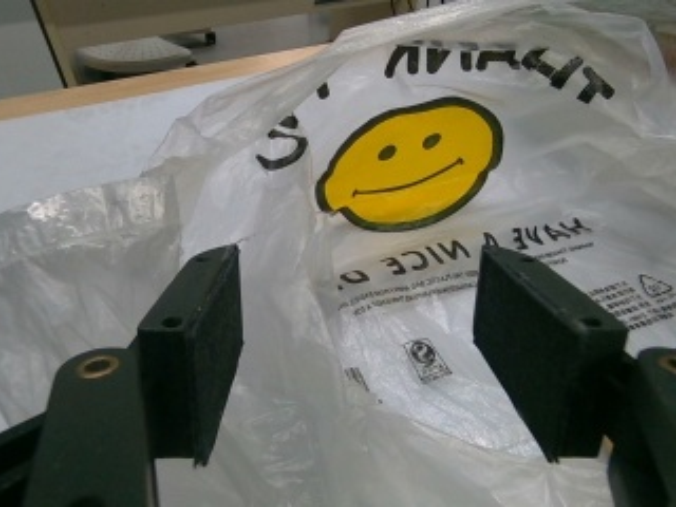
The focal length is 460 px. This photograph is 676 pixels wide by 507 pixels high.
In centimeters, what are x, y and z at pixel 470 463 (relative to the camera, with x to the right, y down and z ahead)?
(5.3, 8.5, 18.8)

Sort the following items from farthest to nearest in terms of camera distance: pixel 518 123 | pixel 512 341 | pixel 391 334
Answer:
pixel 518 123
pixel 391 334
pixel 512 341

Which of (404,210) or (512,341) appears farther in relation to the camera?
(404,210)

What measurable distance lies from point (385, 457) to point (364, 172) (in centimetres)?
15.8

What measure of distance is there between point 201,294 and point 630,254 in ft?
0.949

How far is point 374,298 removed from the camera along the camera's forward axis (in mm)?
244

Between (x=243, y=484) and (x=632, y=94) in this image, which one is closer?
(x=243, y=484)

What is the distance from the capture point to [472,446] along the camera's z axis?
0.634 feet

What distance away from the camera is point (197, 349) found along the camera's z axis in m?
0.070

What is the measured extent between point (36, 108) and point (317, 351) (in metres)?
0.397

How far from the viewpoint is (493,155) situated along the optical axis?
289 mm

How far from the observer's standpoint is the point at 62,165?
32.9 cm

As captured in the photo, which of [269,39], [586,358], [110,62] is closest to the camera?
[586,358]

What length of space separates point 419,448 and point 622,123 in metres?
0.198

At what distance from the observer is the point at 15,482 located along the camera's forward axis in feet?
0.182

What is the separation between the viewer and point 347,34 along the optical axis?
22.2 cm

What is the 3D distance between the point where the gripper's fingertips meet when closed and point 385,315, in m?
0.128

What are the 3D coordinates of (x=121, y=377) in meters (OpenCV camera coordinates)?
(-0.030, 0.017, 0.061)

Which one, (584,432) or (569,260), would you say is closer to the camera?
(584,432)

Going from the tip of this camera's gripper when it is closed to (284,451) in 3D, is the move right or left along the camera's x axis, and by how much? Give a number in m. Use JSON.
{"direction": "left", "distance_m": 0.025}

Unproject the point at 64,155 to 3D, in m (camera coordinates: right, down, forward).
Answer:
(-0.209, -0.075, 0.338)

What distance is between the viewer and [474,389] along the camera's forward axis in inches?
8.38

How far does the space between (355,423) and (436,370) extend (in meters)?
0.049

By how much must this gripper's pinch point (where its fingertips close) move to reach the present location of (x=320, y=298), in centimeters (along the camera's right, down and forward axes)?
(-1.3, 1.6, 12.3)

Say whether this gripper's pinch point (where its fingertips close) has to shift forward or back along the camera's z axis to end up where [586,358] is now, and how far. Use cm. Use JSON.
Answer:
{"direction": "back", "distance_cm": 4.3}

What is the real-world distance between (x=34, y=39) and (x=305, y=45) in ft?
3.964

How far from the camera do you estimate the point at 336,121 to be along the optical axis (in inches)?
9.58
